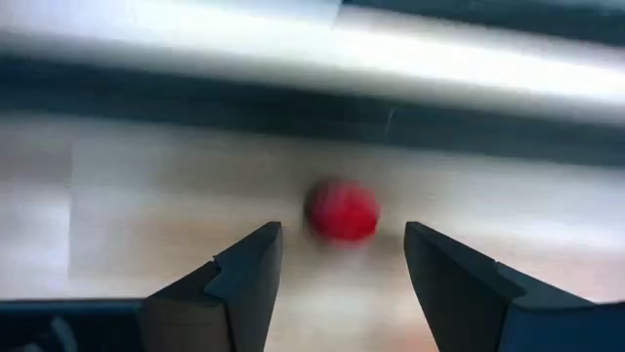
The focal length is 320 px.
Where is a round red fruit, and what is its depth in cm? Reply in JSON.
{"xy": [342, 209], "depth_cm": 10.7}
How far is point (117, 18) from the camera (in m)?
0.098
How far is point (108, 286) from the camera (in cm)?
10.8
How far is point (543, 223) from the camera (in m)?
0.122
